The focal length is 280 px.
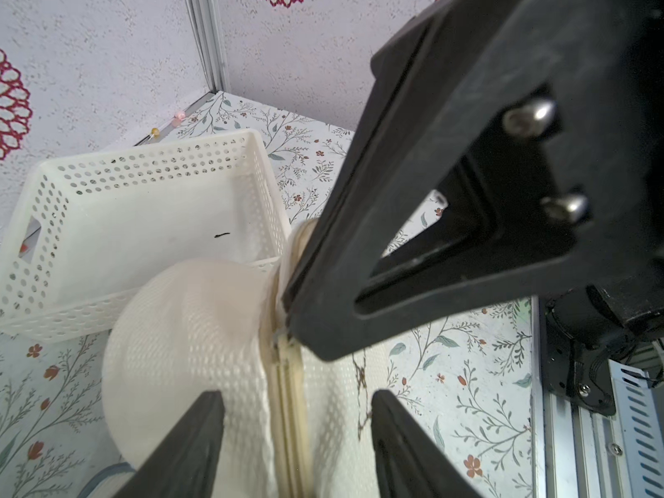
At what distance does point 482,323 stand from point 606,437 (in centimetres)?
15.5

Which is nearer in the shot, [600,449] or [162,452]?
[162,452]

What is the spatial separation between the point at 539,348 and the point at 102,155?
0.677m

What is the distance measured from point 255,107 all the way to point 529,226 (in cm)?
66.7

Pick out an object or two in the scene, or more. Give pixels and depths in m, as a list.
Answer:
- white perforated basket [129, 223]: 0.404 m

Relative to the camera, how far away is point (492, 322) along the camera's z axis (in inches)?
15.97

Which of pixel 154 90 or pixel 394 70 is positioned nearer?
pixel 394 70

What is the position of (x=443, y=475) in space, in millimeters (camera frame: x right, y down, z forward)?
(23, 45, 62)

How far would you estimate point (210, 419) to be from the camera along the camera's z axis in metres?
0.074

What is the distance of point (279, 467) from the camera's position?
87 millimetres

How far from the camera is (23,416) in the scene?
0.871 feet

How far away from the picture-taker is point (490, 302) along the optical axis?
7.2cm

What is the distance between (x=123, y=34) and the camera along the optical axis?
0.455m

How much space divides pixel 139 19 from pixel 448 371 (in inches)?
29.07

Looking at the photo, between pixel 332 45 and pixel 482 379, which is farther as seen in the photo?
pixel 332 45

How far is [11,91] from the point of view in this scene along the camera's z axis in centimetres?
34.1

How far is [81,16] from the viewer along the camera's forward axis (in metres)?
0.389

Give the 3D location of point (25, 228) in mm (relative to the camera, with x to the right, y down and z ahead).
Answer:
(-398, -25, 318)
